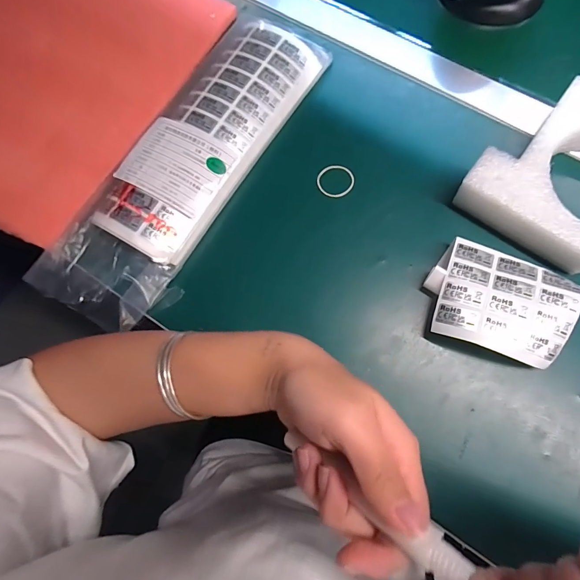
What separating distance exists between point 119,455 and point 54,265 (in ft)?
0.614

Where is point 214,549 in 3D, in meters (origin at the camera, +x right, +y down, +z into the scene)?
(-0.041, 0.150, 0.196)

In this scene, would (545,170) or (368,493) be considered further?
(545,170)

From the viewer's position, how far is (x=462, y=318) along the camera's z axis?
25.5 cm

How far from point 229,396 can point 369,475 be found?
10.5cm

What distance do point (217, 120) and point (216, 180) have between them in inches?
2.33

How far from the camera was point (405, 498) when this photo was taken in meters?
0.142

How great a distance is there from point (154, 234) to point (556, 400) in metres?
0.373

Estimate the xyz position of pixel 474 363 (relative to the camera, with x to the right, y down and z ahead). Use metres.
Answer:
(0.156, 0.062, 0.270)

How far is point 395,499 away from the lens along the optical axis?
14.0 cm

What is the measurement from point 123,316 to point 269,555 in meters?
0.233

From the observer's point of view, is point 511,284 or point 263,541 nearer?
point 263,541

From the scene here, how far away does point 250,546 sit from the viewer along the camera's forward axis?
0.206m

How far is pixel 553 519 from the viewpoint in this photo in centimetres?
22.9

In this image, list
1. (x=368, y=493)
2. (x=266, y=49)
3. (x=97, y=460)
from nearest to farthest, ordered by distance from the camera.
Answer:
(x=368, y=493), (x=97, y=460), (x=266, y=49)

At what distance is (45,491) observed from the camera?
22.1 centimetres

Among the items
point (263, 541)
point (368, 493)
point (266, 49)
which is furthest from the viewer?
point (266, 49)

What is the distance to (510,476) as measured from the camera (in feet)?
0.799

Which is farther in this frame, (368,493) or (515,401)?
(515,401)

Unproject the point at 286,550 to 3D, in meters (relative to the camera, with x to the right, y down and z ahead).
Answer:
(-0.001, 0.167, 0.214)

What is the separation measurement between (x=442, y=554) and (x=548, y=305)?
20.5 centimetres

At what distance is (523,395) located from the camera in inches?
10.32

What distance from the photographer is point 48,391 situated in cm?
23.9
